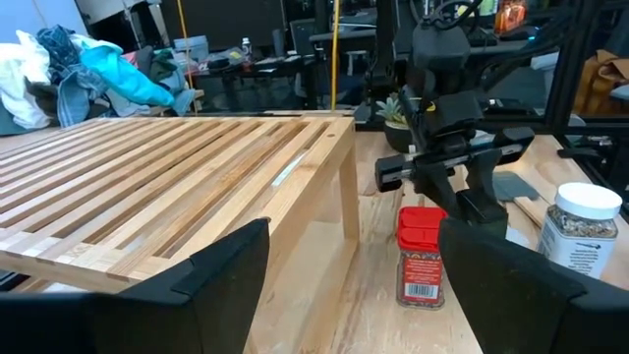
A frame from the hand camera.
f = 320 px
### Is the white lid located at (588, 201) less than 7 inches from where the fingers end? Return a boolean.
False

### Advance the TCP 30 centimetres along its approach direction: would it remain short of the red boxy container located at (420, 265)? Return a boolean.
False

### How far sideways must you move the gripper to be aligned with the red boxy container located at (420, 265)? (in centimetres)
8.4 right

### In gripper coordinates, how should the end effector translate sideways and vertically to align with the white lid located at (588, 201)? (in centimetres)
22.3 right / 5.4 down

